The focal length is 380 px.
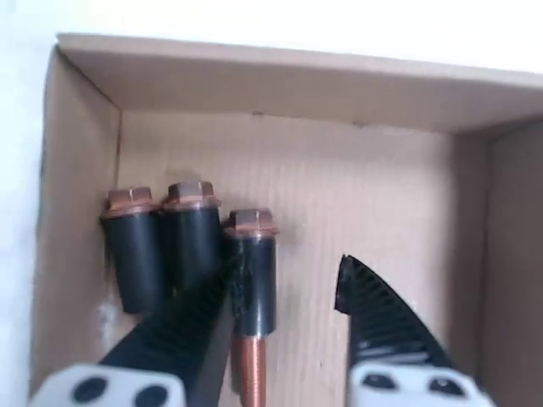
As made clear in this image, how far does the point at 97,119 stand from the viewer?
0.127m

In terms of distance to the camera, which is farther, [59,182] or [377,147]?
[377,147]

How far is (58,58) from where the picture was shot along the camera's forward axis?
0.345 ft

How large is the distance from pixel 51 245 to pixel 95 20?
0.267 ft

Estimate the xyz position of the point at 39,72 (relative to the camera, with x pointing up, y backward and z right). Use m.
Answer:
(0.046, -0.134, -0.084)

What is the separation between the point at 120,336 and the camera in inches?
5.61

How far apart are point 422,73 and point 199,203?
0.253 ft

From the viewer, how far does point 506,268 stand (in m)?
0.138

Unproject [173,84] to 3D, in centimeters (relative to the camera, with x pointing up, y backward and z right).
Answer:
(3.6, -11.6, -3.2)

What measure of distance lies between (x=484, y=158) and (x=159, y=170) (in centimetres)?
12.3

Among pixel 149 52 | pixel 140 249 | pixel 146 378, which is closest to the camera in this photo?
pixel 146 378

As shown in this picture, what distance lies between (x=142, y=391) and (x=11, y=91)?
0.118 meters

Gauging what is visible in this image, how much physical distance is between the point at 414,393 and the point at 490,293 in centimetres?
9.0

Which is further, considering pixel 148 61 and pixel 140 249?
pixel 140 249

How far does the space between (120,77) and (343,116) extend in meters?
0.074

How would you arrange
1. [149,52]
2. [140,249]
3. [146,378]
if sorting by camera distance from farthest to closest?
[140,249] > [149,52] > [146,378]

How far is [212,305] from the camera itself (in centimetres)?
10.3

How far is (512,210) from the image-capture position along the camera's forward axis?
0.448 ft

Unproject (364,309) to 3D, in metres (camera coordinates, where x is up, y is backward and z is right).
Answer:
(-0.028, -0.100, 0.022)

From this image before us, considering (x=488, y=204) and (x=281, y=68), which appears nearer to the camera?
(x=281, y=68)

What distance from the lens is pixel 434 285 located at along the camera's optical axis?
146 mm

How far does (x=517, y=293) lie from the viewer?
0.132m

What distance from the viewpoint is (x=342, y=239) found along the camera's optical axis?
14.2 cm
